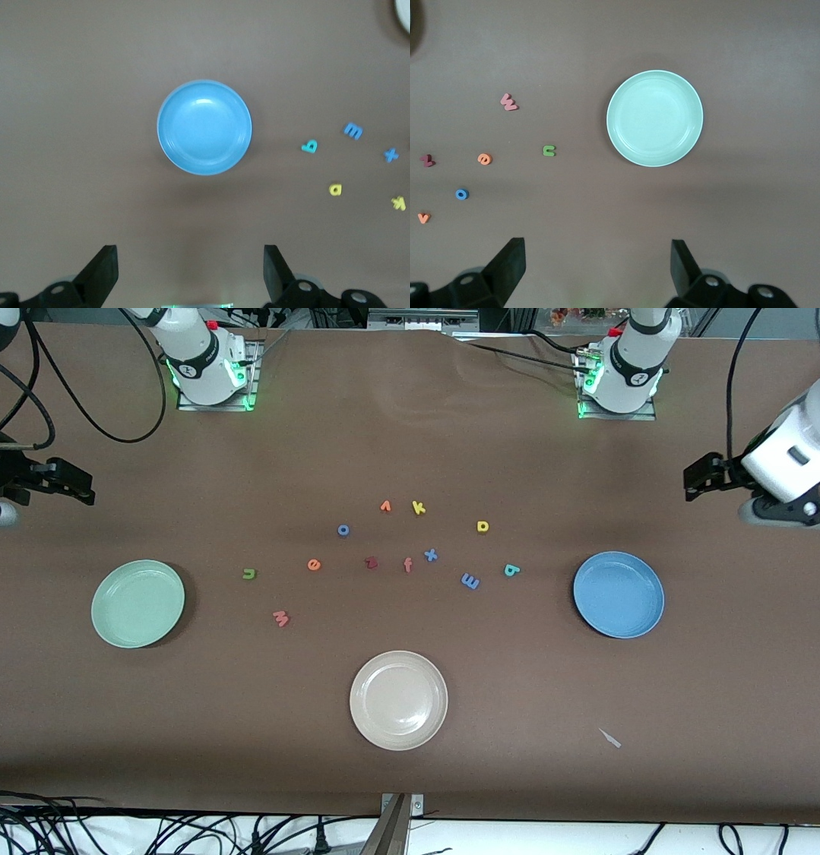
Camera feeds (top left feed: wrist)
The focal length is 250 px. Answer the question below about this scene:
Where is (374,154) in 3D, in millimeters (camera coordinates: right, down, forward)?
(371, -6, 546)

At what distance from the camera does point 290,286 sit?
10.7cm

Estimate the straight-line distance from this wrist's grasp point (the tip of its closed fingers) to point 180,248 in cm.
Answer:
48.4

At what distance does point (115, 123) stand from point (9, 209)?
1.154 feet

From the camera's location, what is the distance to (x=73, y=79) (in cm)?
52.6

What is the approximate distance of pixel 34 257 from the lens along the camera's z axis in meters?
0.634

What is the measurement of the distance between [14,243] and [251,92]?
691mm

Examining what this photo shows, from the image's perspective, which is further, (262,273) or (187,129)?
(262,273)

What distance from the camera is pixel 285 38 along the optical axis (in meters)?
0.496

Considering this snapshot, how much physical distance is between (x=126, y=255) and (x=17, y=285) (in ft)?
1.029

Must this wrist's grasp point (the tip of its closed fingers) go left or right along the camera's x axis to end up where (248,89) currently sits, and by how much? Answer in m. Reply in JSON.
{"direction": "right", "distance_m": 0.097}

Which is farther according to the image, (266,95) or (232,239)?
(232,239)

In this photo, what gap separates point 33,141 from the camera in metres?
0.561

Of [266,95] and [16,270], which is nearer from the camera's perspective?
[266,95]

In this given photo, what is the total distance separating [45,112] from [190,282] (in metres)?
0.535

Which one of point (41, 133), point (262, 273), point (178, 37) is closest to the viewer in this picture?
point (178, 37)

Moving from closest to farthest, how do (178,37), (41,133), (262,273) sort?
(178,37), (41,133), (262,273)

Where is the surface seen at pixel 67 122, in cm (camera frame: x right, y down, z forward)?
(-31.0, -7.7, 54.8)

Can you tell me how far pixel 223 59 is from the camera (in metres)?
0.509

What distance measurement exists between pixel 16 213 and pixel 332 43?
2.679 ft

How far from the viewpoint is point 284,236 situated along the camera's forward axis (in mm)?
600

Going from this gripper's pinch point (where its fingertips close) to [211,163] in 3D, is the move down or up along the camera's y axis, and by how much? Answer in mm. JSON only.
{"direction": "up", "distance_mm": 47}

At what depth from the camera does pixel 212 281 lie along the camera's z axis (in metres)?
0.637

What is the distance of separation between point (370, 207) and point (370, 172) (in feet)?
0.286

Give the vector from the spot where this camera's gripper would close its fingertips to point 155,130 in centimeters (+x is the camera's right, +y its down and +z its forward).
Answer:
(-10.3, -12.1, 38.3)

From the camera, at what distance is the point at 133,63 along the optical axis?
0.515 m

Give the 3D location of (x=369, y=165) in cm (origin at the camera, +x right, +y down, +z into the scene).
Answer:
(36.4, 1.9, 55.2)
